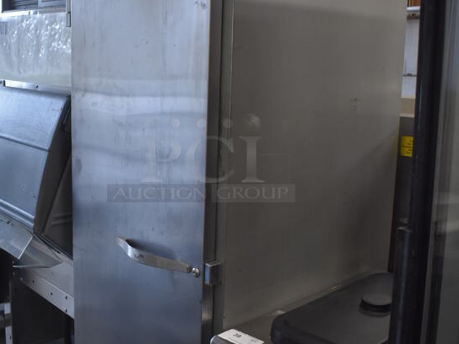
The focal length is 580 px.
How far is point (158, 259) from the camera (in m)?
1.59
